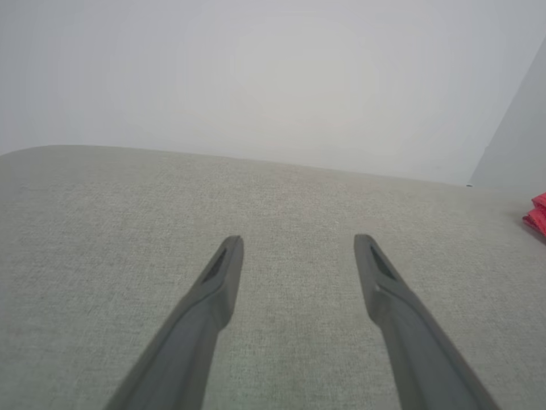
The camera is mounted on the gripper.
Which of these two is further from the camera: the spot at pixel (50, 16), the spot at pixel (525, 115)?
the spot at pixel (525, 115)
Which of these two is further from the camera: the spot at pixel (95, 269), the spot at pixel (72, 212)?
the spot at pixel (72, 212)
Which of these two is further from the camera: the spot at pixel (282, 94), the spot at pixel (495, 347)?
the spot at pixel (282, 94)
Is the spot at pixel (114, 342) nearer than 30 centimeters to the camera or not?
yep
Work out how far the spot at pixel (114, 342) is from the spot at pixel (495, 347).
roughly 26.1 centimeters
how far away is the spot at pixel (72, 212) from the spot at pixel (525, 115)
roughly 87.2 centimeters
